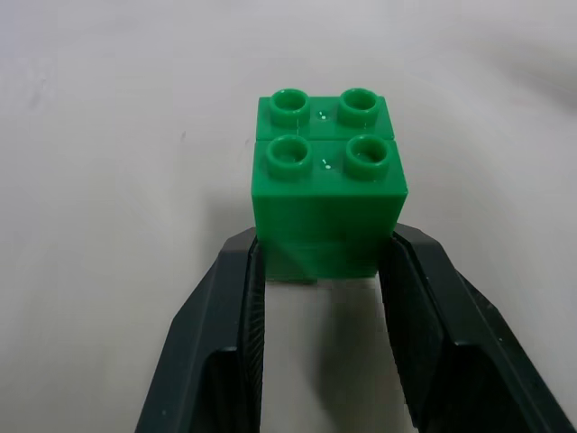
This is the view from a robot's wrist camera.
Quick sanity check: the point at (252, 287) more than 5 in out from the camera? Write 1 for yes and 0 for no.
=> 0
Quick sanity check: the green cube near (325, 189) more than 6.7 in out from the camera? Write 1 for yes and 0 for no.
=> 0
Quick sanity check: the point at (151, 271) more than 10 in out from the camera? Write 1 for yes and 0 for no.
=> 0
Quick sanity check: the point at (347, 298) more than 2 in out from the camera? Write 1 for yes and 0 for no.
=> 1
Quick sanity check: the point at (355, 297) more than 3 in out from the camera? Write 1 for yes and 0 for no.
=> 1
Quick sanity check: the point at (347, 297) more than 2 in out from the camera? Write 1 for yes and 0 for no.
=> 1
